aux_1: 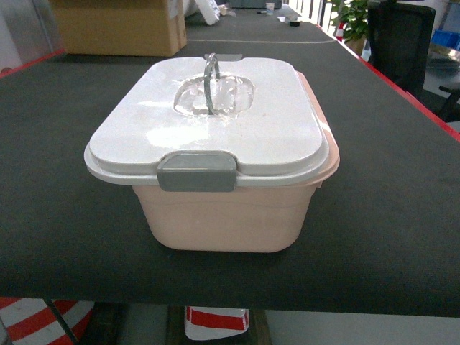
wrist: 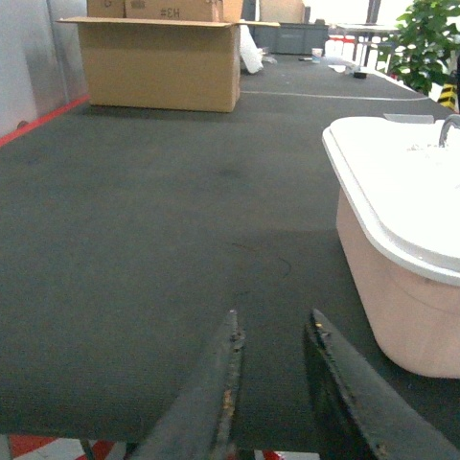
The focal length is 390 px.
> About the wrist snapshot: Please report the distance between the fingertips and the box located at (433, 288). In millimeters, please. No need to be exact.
224 mm
